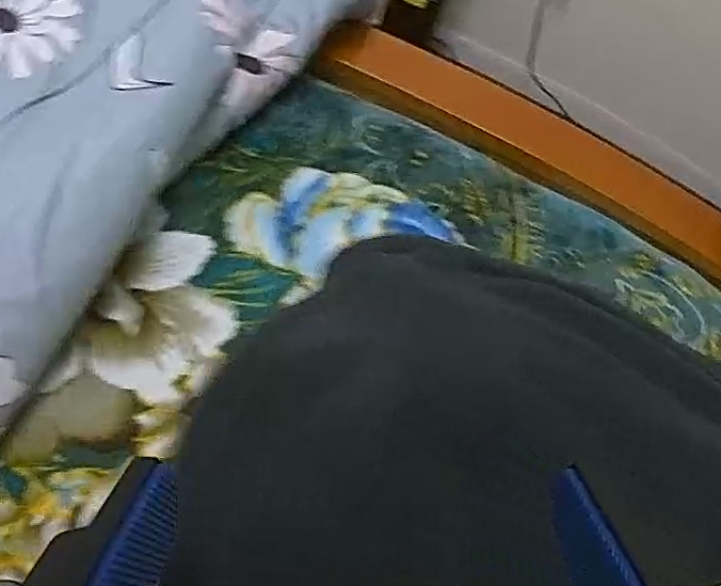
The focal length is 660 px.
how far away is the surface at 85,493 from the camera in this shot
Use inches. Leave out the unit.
14.0
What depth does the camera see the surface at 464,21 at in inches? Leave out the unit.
57.4
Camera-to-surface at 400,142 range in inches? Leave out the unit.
23.6
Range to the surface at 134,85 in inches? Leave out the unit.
17.9
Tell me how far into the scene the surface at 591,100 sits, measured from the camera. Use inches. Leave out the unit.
58.0
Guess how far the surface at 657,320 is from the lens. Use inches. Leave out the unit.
22.1
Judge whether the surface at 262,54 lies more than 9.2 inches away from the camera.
Yes.
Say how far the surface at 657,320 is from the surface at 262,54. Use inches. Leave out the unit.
16.8
